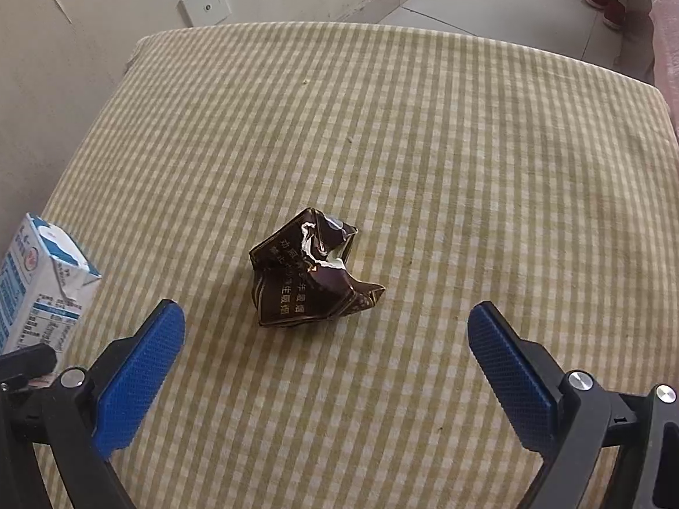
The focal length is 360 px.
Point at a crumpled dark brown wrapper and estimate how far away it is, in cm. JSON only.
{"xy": [313, 275], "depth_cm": 15.3}
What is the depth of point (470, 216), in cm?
19.3
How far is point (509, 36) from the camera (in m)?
0.884
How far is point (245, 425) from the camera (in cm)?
16.0
